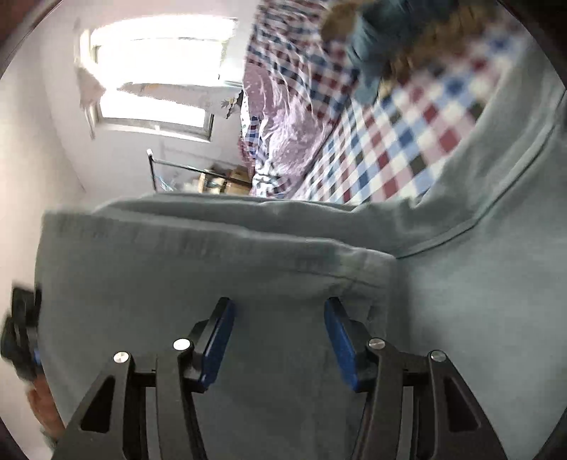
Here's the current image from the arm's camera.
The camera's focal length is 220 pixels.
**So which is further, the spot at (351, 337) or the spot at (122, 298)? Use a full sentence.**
Of the spot at (351, 337) and the spot at (122, 298), the camera is farther from the spot at (122, 298).

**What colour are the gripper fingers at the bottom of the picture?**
Black

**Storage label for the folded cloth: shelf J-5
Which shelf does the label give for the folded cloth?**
The label gives shelf J-5.

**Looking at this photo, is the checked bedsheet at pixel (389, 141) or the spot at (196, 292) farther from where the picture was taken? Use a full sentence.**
Of the checked bedsheet at pixel (389, 141) and the spot at (196, 292), the one farther from the camera is the checked bedsheet at pixel (389, 141).

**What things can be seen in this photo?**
Grey cloth, checked fabric, gripper fingers, a window, a wall

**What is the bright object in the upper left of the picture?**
It is a window with daylight coming through it.

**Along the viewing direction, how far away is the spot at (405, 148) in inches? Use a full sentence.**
From where the picture was taken, the spot at (405, 148) is about 8.6 inches away.

